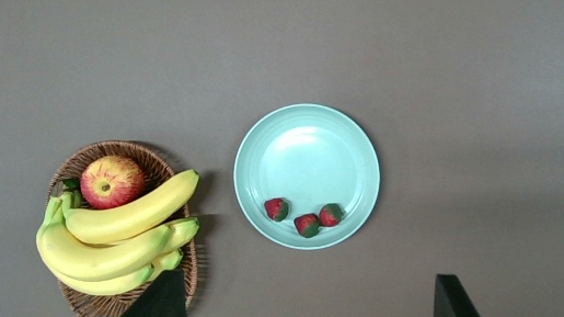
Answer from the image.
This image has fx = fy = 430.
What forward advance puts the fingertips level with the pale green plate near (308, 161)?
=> 43.0 centimeters forward.
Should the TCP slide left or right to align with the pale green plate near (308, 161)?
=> Hmm, left.
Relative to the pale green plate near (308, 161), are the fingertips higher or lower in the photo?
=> The fingertips are lower in the photo.
